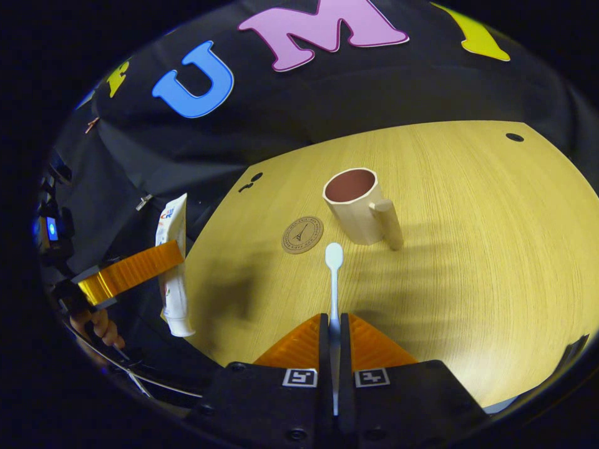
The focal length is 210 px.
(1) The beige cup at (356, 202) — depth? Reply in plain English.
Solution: Roughly 22.7 cm from the viewpoint.
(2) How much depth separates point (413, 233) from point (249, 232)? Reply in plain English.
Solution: My estimate is 22.1 cm.
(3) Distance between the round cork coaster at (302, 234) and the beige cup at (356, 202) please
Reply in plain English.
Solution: About 17.0 cm apart.
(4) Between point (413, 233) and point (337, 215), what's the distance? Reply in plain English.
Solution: I get 11.6 cm.
